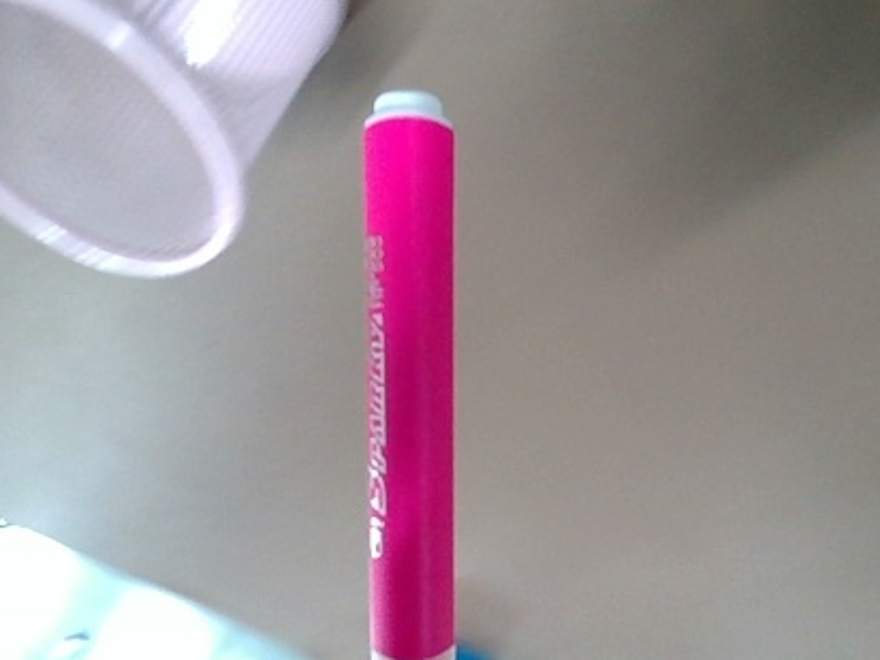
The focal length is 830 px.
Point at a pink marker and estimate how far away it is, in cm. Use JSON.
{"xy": [406, 137], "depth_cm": 12.5}
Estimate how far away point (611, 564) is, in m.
0.54
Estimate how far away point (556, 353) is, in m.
0.38
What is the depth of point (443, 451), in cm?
13.8
